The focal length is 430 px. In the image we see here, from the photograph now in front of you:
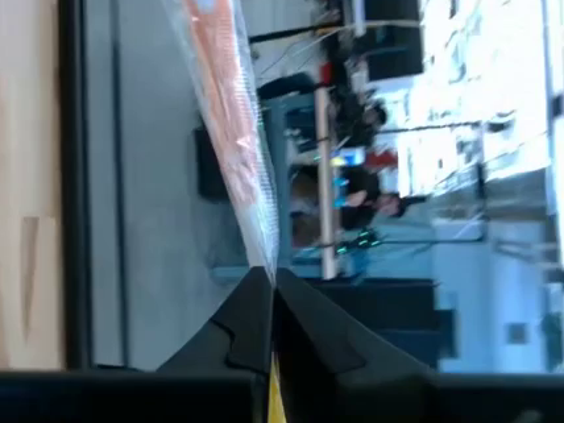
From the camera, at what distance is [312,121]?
8.974 ft

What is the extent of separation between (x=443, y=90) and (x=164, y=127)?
256.4cm

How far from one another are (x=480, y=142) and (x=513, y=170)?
33.5cm

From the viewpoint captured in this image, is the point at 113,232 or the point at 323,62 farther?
the point at 323,62

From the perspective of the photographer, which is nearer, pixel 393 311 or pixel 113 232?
pixel 113 232

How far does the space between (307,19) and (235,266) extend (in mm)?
2908

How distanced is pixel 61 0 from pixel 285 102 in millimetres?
2390

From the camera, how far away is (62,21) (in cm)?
38.0

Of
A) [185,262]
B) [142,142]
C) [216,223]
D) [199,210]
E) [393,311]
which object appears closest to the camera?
[142,142]

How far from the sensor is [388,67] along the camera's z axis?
3.027 m

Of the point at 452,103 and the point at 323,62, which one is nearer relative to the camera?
the point at 323,62

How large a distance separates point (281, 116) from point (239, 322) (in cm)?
261.3

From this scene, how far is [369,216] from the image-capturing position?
3.214 m

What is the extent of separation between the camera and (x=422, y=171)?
12.388 ft

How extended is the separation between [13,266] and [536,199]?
398.8 centimetres

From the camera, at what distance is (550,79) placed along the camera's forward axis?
11.836 ft

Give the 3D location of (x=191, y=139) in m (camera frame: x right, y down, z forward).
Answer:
(-0.595, -0.474, 2.748)

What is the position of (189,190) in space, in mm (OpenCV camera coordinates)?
(-598, -135, 2685)

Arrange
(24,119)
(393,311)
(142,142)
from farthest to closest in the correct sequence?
(393,311)
(142,142)
(24,119)

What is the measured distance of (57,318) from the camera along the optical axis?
1.194ft

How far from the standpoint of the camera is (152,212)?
2.208m

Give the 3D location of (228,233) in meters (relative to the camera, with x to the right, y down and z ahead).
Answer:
(-0.418, 0.171, 3.267)

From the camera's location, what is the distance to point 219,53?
10.6 centimetres
